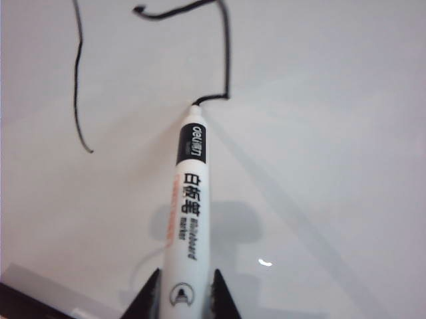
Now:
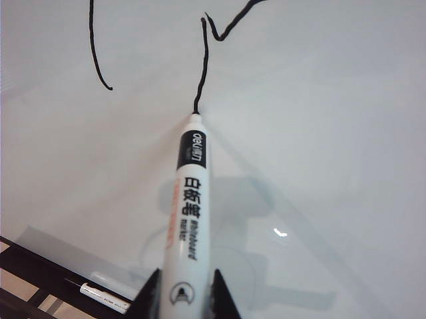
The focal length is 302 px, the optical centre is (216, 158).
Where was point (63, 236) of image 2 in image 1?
[46, 274]
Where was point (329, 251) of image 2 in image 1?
[281, 287]
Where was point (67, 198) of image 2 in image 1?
[52, 239]
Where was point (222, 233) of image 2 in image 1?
hidden
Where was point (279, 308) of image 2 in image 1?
out of view
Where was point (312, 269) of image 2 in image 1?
[270, 303]
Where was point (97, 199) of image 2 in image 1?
[80, 241]
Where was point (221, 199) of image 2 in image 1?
hidden
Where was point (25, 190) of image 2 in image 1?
[12, 231]
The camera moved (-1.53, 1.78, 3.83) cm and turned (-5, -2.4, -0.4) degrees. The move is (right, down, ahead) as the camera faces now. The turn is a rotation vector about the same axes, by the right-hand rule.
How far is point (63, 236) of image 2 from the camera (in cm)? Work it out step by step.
Match in image 1: (46, 274)
Lens distortion: small
With the camera's turn undone = (46, 274) rotated by (5, 2.4, 0.4) degrees = (66, 241)
Parallax in y = 241 - 236 = 5 px, too small to triangulate
Depth: about 37.0 cm
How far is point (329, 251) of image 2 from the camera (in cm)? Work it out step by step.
Match in image 1: (281, 287)
Lens distortion: small
With the camera's turn undone = (281, 287) rotated by (5, 2.4, 0.4) degrees = (291, 258)
Parallax in x = 291 - 329 = -38 px
Pixels from centre = 291 - 216 = 75 px
Depth = (focal length * move right - pixels from centre * move ahead) / parallax = (302 * (-1.53) - 75 * 3.83) / (-38) = (-462.06 - 287.25) / (-38) = -749.31 / (-38) = 19.7 cm
